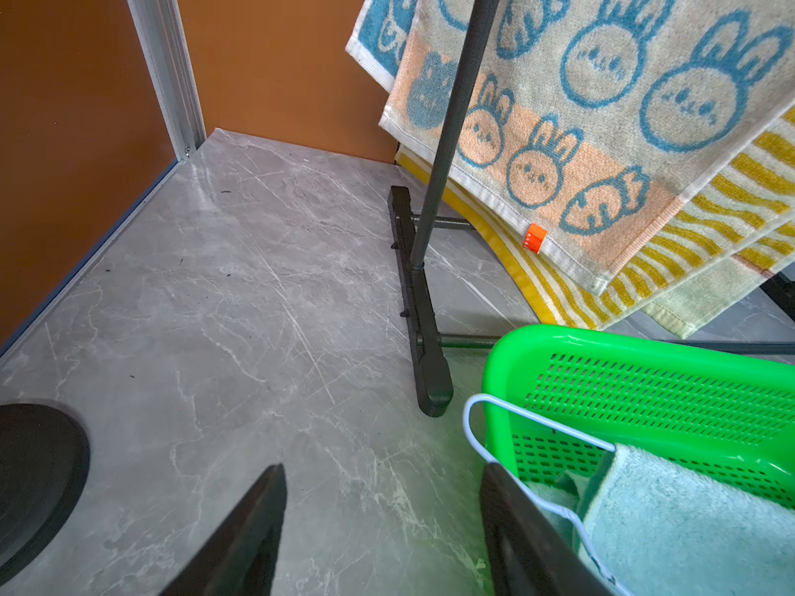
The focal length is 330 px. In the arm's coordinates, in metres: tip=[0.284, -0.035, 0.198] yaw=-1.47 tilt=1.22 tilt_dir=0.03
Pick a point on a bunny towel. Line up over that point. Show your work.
Bunny towel: at (623, 94)
Spot straight below the gripper: (338, 563)
Error right in the image ≈ 0.150 m
Error up in the image ≈ 0.213 m
Image right, in the arm's axes = (cos(yaw), sin(yaw)) = (cos(-1.47), sin(-1.47)) = (0.101, -0.995)
Image up, in the arm's axes = (-sin(yaw), cos(yaw)) = (0.995, 0.101)
Move = error right × image right + error up × image up = 0.150 × (0.101, -0.995) + 0.213 × (0.995, 0.101) = (0.227, -0.128) m
New position = tip + move = (0.284, -0.035) + (0.227, -0.128) = (0.511, -0.163) m
Distance to move = √(0.227² + (-0.128)²) = 0.261 m
Already lined up (within 0.02 m)? 0.261 ≥ 0.02, so no
